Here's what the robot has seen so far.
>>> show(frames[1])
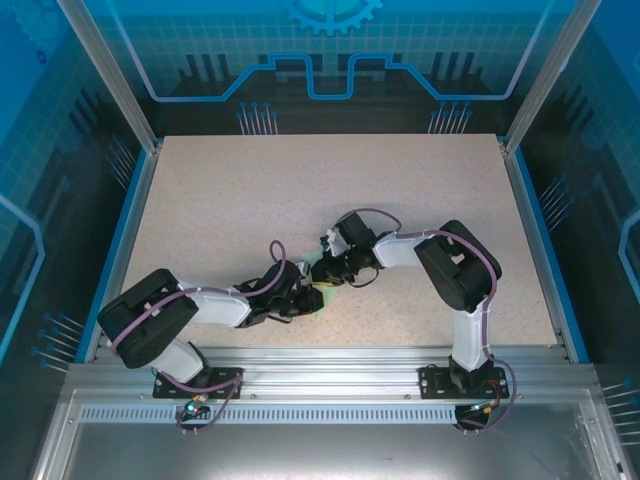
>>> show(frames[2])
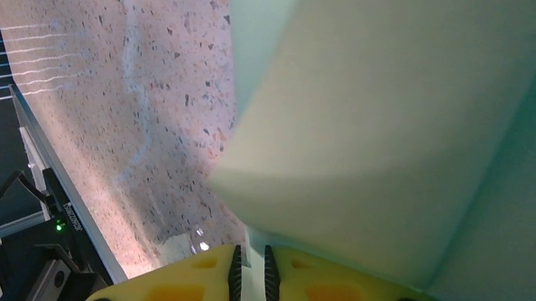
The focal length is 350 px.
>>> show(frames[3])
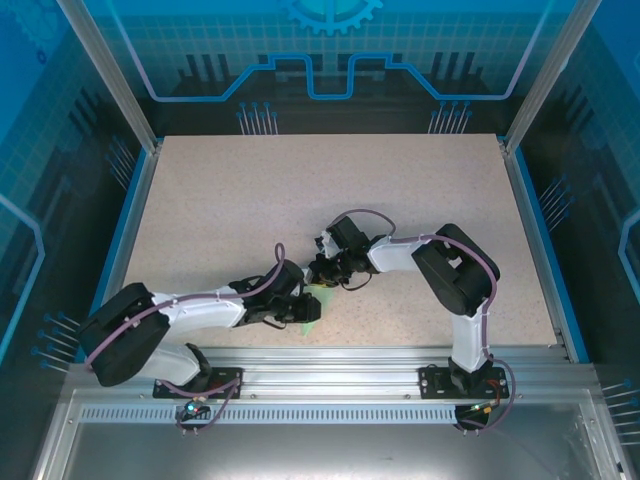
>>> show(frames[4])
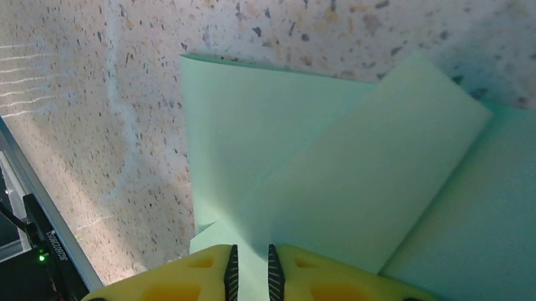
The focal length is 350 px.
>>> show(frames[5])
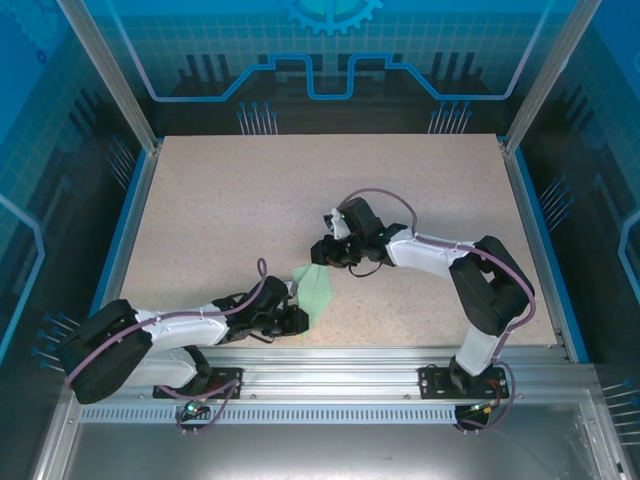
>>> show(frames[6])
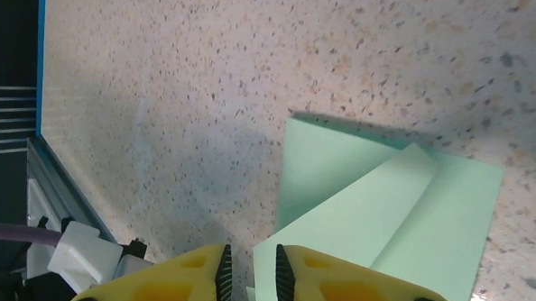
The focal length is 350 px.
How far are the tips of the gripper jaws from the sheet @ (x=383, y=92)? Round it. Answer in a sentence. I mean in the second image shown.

The sheet @ (x=383, y=92) lies roughly 6cm from the fingertips.

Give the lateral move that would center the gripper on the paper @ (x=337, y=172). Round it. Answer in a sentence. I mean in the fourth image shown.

The arm's lateral step to align the jaws with the paper @ (x=337, y=172) is 2cm to the right.

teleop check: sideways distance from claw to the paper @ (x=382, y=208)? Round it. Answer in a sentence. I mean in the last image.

In the left-right direction, the paper @ (x=382, y=208) is displaced from the claw by 5cm to the right.

